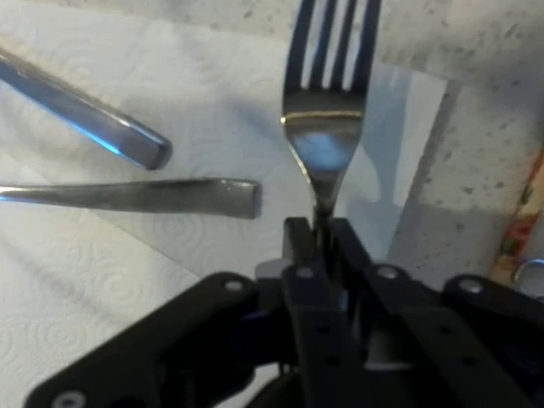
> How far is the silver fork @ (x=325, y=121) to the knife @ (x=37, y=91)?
11.6 cm
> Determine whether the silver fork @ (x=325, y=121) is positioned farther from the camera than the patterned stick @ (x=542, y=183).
no
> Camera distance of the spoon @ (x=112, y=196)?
20.7 cm
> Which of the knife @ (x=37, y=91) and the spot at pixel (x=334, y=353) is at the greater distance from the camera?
the knife @ (x=37, y=91)
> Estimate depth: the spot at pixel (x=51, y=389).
8.4 cm
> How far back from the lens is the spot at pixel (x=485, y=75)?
18.5 cm
